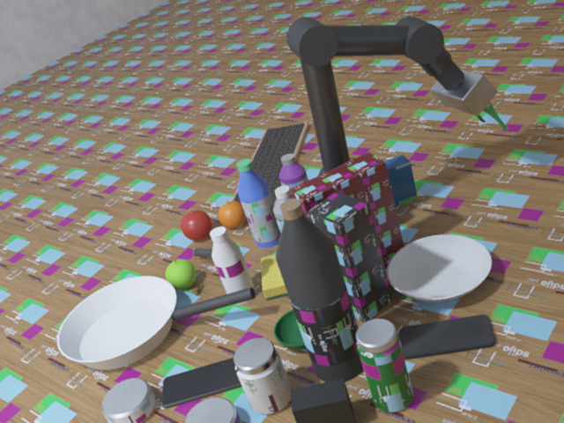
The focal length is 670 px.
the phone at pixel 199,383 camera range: 112.5 cm
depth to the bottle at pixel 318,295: 96.1 cm
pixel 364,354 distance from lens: 92.5 cm
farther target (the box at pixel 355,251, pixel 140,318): Pixel 140,318
